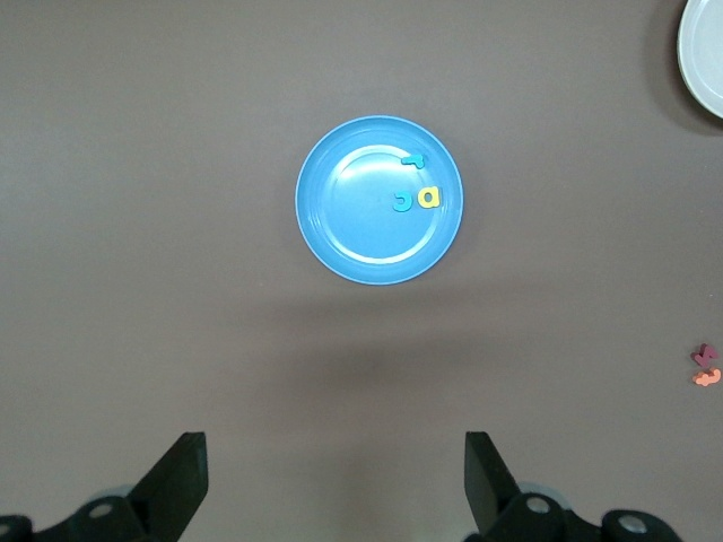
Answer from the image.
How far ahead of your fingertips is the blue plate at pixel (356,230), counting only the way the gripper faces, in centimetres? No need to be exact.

39 centimetres along the approach axis.

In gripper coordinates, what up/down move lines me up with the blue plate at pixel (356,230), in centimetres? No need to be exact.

Move the gripper 8 centimetres up.

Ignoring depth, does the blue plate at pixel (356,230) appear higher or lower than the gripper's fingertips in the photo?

The blue plate at pixel (356,230) is higher in the photo.

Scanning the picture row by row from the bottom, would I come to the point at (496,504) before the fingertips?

Yes.

